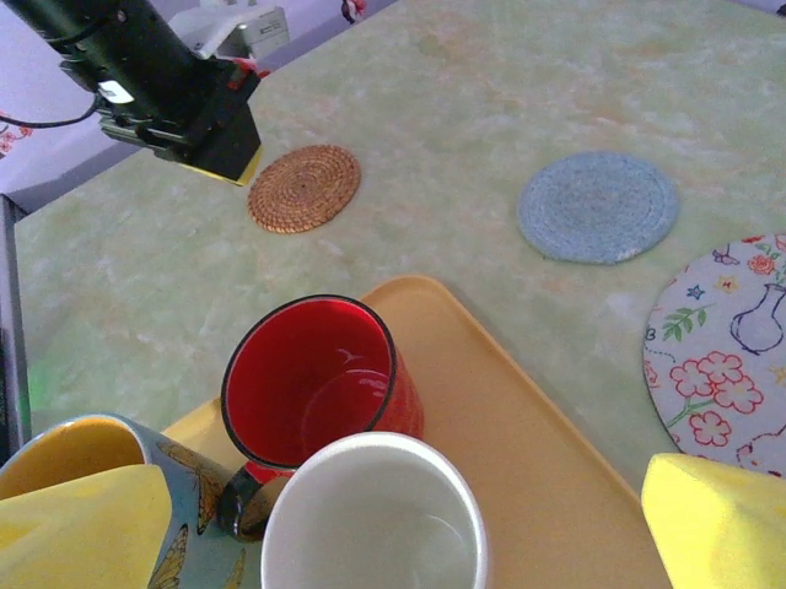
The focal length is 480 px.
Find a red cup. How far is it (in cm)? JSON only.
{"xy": [313, 379], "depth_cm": 29.7}
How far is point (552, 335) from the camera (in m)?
0.30
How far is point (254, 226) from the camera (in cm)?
42.7
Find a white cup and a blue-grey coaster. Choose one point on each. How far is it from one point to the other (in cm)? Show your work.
White cup: pixel (375, 517), depth ~ 23.3 cm
Blue-grey coaster: pixel (597, 206), depth ~ 34.1 cm
Gap across the image ~ 23.1 cm
Depth gap = 34.1 - 23.3 = 10.8 cm
Straight-line distance = sqrt(gap across the image**2 + depth gap**2) = sqrt(23.1**2 + 10.8**2) = 25.5 cm
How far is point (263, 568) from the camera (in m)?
0.17
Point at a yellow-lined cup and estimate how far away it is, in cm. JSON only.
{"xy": [62, 448], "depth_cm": 21.5}
